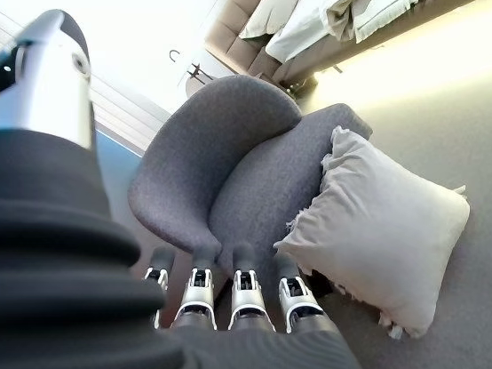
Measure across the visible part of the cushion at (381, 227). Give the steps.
Actual size ≈ 33.6 cm
Endpoints: (345, 290), (413, 174)
Apparent size = √((413 − 345)² + (290 − 174)²) = 134 px
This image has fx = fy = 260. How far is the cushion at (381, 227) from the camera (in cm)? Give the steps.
Depth = focal length × actual size / apparent size = 260 × 33.6 / 134 = 65.2 cm
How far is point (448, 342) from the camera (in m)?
0.59
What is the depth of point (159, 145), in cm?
121.8
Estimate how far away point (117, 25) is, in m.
1.89
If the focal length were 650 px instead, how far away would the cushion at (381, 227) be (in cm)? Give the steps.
Depth = focal length × actual size / apparent size = 650 × 33.6 / 134 = 163.0 cm
